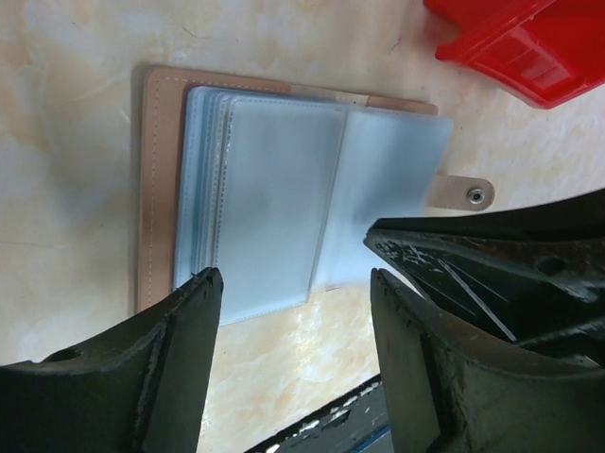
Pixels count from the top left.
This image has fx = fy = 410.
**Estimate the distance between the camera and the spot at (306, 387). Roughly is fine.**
258 mm

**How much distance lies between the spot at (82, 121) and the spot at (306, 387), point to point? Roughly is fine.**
203 mm

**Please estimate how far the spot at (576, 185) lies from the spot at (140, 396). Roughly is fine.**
490 mm

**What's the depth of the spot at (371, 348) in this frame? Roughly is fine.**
292 mm

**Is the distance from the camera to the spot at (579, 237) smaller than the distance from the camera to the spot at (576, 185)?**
yes

